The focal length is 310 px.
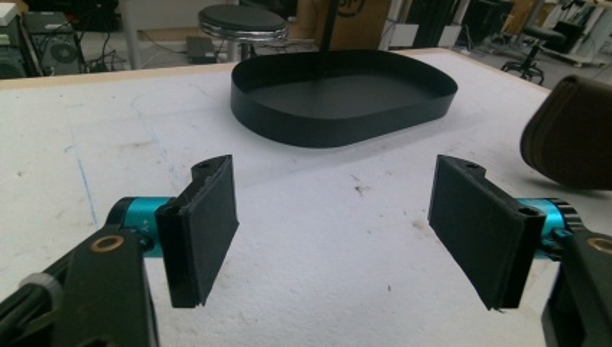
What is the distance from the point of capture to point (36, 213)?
0.602 ft

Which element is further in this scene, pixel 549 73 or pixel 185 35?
pixel 549 73

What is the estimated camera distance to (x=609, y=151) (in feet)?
0.860

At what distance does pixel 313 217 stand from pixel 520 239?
15.3 centimetres

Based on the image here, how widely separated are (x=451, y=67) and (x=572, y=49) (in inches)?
174.95

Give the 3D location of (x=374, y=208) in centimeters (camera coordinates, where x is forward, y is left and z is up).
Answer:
(23.1, -5.0, -2.6)

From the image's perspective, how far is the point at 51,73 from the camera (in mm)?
1268

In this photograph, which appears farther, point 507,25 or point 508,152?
point 507,25

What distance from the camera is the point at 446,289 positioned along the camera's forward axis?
7.27 inches

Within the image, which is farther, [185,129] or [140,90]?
[140,90]

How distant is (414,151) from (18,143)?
32.8 cm

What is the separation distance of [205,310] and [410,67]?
1.388 feet

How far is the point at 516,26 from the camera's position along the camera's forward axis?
3.689 m

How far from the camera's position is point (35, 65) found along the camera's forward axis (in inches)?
47.72

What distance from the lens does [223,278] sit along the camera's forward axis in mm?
169

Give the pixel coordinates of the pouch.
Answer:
(570, 133)

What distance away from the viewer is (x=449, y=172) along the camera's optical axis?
0.101 meters

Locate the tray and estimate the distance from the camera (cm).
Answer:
(339,94), 38.6 cm

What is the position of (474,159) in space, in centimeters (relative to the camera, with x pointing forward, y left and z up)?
(31.2, -16.8, 1.4)
